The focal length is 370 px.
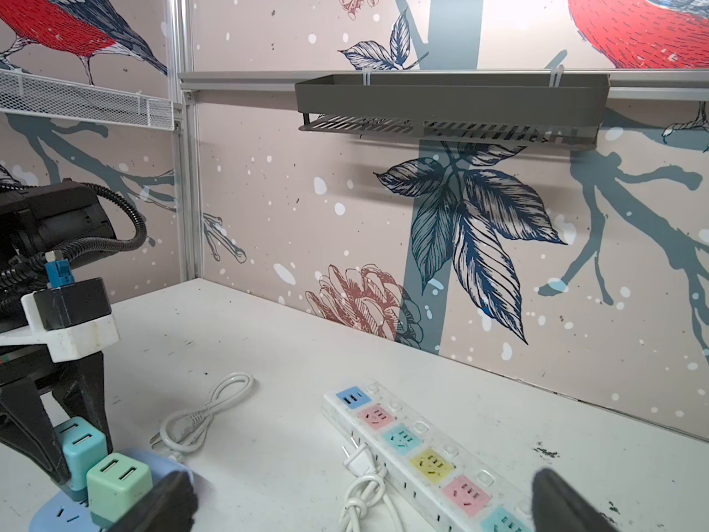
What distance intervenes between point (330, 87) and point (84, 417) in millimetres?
445

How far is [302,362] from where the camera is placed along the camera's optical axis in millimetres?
588

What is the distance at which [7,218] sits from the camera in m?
0.309

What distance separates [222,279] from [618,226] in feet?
2.688

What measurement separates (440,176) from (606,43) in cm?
27.2

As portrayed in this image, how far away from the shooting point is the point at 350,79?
0.618 m

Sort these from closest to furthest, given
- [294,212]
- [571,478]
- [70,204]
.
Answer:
[70,204]
[571,478]
[294,212]

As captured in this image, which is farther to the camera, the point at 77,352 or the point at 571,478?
the point at 571,478

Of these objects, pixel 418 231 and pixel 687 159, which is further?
pixel 418 231

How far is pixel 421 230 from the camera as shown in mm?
670

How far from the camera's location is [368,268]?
734 mm

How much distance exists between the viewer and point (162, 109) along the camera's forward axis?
778 millimetres

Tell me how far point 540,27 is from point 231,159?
2.082ft

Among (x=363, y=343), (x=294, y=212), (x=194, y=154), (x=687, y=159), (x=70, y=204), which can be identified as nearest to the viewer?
(x=70, y=204)

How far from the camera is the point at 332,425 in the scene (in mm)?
457

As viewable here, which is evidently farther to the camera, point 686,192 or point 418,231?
point 418,231

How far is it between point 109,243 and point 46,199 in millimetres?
56

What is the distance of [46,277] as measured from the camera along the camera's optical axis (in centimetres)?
28.4

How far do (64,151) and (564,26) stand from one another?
33.17 inches

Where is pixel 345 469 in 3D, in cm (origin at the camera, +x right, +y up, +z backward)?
(-0.9, -20.5, -39.6)

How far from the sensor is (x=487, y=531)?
0.306 meters

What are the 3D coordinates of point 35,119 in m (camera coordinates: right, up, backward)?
(-0.540, 0.232, -0.646)

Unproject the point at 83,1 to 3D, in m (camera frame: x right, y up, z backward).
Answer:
(-0.477, 0.435, -0.674)
